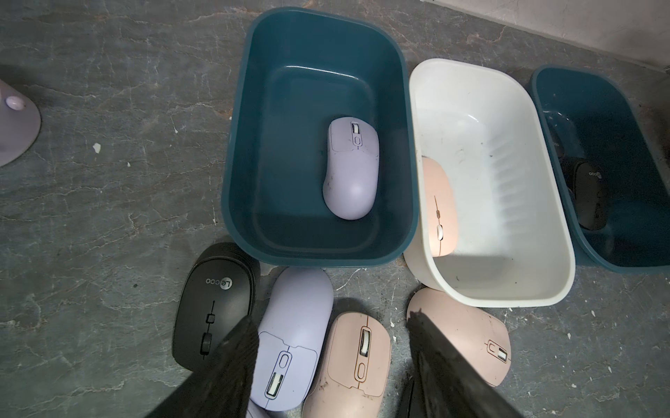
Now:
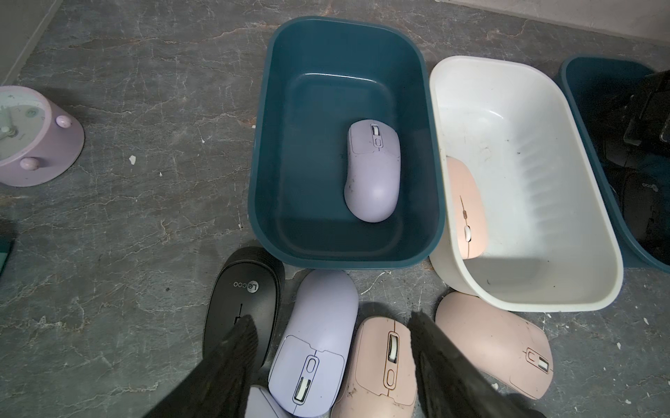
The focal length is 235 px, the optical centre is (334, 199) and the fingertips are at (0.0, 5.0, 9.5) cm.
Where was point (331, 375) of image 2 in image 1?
[303, 370]
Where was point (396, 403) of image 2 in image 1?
[365, 394]
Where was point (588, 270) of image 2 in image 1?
[546, 268]
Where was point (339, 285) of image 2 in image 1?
[315, 281]
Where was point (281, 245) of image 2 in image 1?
[256, 241]
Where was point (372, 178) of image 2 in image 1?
[350, 176]
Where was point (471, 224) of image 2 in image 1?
[443, 223]
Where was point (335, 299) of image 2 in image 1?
[310, 295]
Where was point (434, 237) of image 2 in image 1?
[408, 235]
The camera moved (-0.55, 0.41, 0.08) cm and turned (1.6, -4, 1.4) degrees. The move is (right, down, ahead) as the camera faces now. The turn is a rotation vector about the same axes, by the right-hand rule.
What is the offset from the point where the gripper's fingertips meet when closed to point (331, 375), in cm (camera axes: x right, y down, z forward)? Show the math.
Match in image 1: (303, 370)
Lens distortion: small
With the camera's turn undone = (303, 370) rotated by (-1.6, 4, -1.4) degrees = (323, 380)
Disparity in x = 323 - 331 = -8 px, too small to triangulate
Depth by eye ≈ 18.5 cm
Right of the camera ≈ -0.2 cm
Down from the camera ≈ 13.0 cm
From the fingertips = (right, down, depth) - fingertips = (-0.2, 13.0, 18.5) - (0.0, 5.0, 9.5) = (-0.2, 8.0, 9.0) cm
Would closing now pinch that exact spot? no
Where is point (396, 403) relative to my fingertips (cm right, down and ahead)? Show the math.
Match in image 1: (365, 394)
Lens distortion: small
With the camera's turn undone = (365, 394) rotated by (-1.6, 4, -1.4) degrees = (388, 407)
Disparity in x = 388 - 396 = -8 px, too small to triangulate
Depth by eye ≈ 17.9 cm
Right of the camera ≈ 4.7 cm
Down from the camera ≈ 14.6 cm
From the fingertips = (right, down, depth) - fingertips = (4.7, 14.6, 17.9) - (0.0, 5.0, 9.5) = (4.7, 9.6, 8.4) cm
Would closing now pinch that exact spot? no
